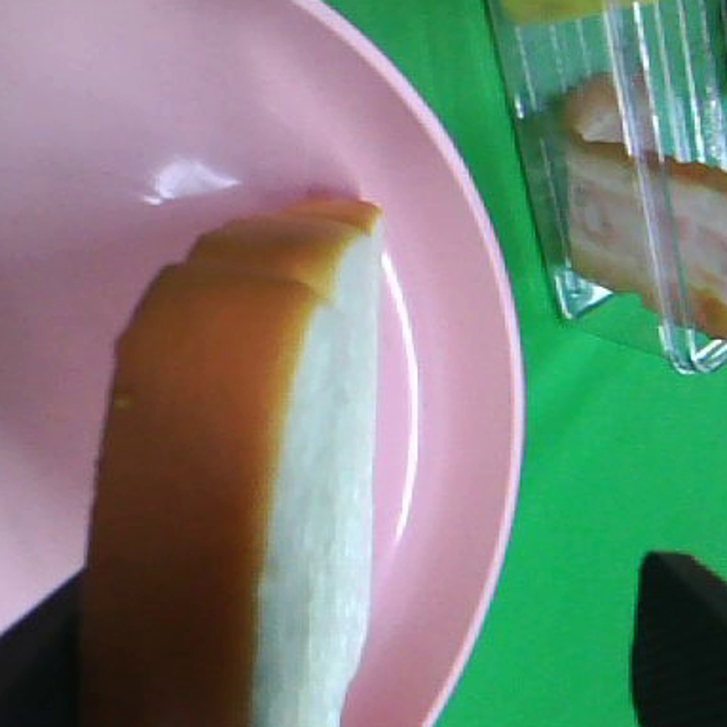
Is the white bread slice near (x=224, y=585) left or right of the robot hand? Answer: Left
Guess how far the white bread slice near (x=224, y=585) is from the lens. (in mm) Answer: 82 mm
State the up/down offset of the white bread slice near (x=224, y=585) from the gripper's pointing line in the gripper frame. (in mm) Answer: 26 mm up
